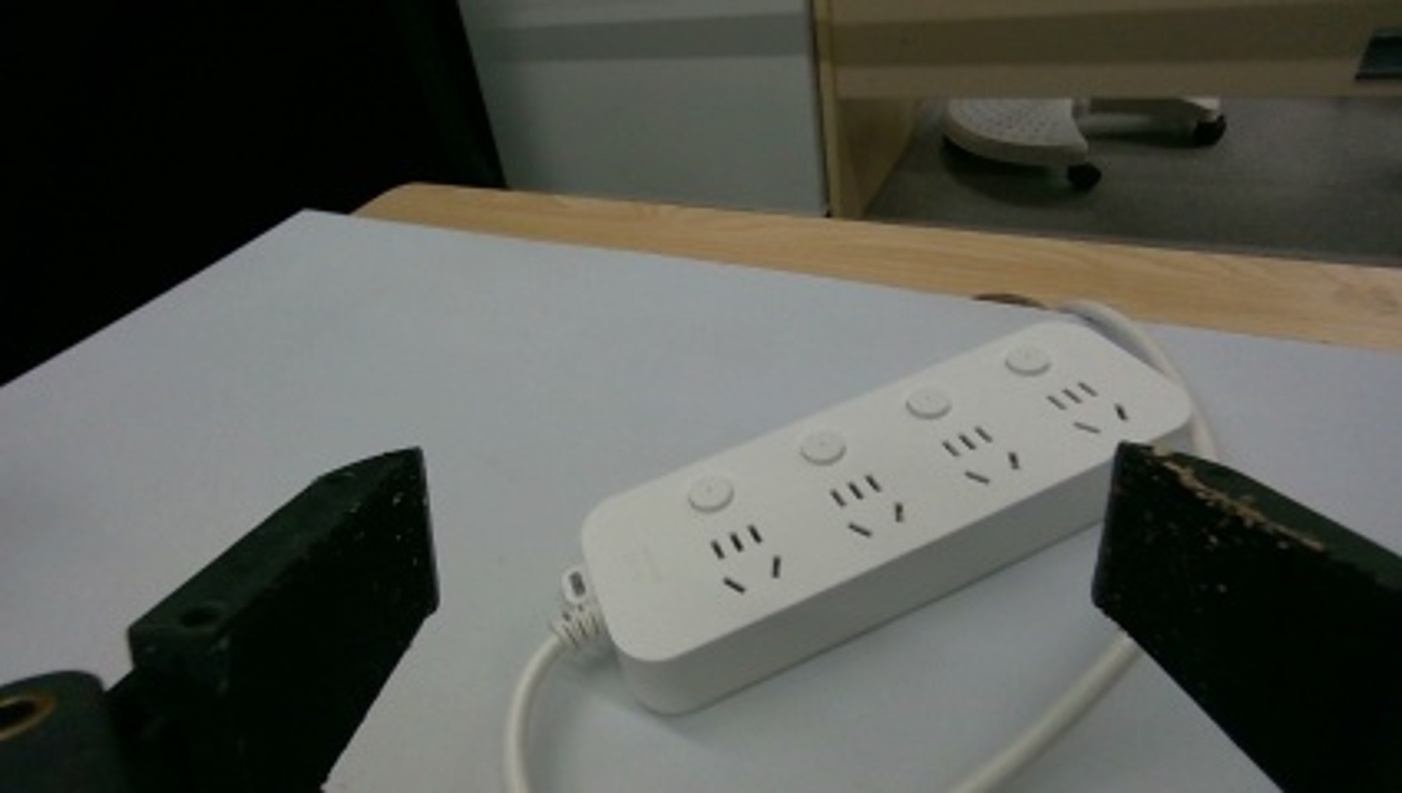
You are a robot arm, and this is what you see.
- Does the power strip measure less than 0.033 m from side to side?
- Nope
